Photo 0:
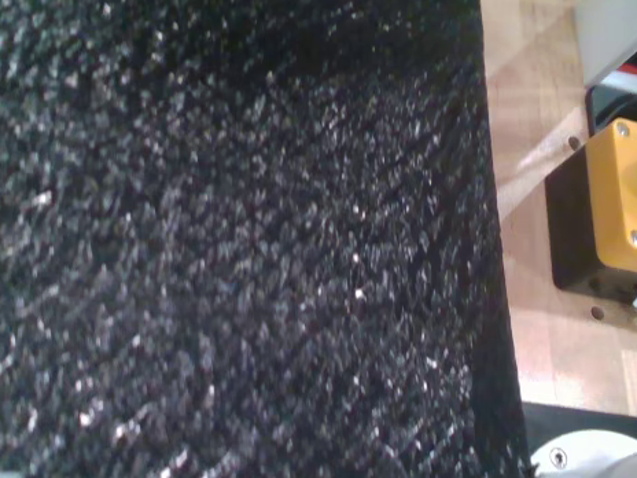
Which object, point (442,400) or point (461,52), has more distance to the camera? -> point (461,52)
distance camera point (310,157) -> 0.298 m
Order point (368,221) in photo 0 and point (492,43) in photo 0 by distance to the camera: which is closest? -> point (368,221) in photo 0
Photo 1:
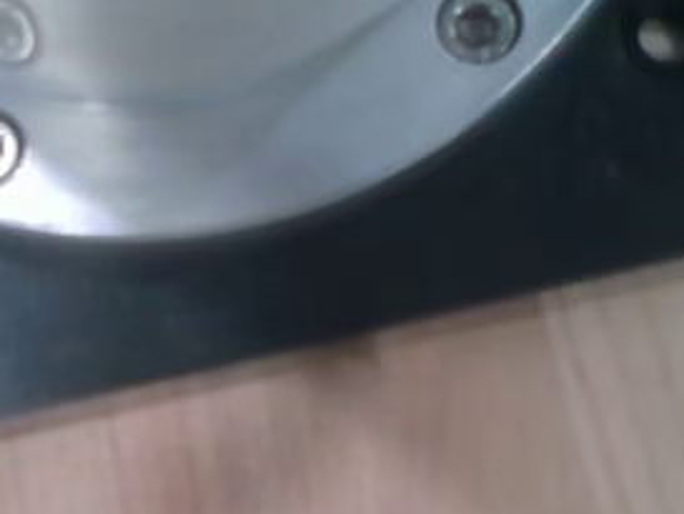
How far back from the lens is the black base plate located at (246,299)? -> 0.167 m
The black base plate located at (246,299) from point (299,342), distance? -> 0.007 m
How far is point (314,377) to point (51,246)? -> 0.033 m
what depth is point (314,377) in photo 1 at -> 0.170 m
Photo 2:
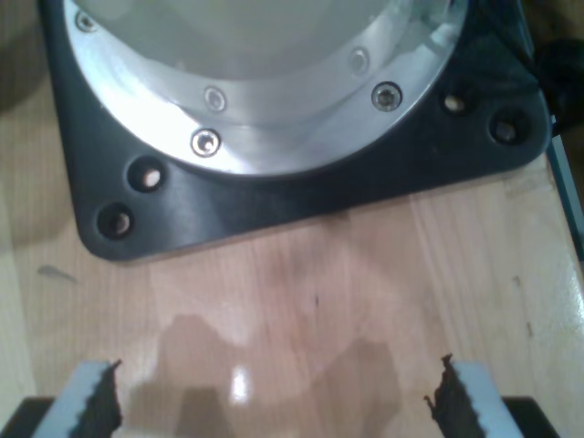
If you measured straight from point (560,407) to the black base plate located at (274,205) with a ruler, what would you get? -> 0.100 m
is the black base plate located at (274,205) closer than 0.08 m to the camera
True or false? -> false
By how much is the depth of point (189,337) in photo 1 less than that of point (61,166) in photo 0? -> 0.094 m
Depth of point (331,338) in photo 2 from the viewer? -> 0.167 m
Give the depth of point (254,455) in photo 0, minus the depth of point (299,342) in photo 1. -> 0.071 m
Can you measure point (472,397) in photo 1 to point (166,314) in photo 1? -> 0.035 m
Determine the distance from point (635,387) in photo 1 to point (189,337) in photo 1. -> 0.049 m
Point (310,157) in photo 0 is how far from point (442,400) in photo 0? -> 0.096 m
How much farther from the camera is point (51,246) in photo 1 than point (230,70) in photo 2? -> 0.039 m
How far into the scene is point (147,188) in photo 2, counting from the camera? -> 0.175 m
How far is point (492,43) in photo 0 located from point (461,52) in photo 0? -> 0.128 m
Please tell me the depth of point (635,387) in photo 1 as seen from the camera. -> 0.169 m
